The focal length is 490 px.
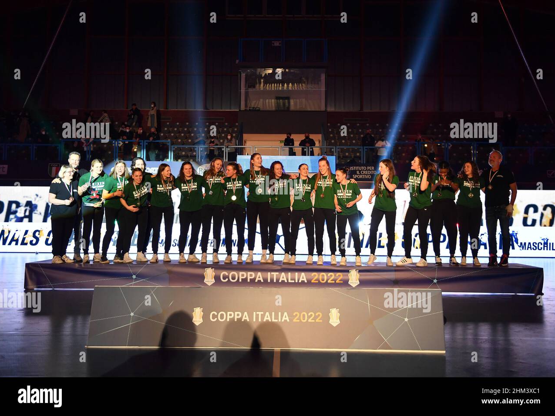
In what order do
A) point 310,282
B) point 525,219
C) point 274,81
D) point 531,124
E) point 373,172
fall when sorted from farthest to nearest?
1. point 531,124
2. point 274,81
3. point 373,172
4. point 525,219
5. point 310,282

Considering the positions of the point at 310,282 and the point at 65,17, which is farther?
the point at 65,17

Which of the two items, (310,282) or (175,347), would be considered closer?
(175,347)

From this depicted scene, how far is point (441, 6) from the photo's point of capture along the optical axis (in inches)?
889

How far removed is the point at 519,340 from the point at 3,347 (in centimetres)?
538

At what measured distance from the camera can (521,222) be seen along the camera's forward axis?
42.4ft

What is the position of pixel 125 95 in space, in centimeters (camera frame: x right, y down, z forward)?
(-710, -524, 2282)

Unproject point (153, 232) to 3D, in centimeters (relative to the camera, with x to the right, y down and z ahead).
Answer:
(-206, 41, 810)

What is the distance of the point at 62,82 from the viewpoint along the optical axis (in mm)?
23048

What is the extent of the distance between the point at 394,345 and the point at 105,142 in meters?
16.3

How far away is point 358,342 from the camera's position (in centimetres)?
465

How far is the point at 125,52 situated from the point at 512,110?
1826cm

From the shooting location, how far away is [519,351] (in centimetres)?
483

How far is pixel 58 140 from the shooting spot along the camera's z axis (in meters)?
21.5

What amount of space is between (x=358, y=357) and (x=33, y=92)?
75.8ft

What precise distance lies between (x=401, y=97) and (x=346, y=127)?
9.86ft

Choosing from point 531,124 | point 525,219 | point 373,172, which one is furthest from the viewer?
point 531,124

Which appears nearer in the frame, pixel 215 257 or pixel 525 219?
pixel 215 257

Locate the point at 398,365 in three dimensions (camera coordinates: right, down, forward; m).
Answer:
(1.08, 1.40, 4.34)

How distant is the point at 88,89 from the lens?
22.9 metres

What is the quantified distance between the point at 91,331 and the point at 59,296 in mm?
3436

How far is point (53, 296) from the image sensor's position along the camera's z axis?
7.77 meters

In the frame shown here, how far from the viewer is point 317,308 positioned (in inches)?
185
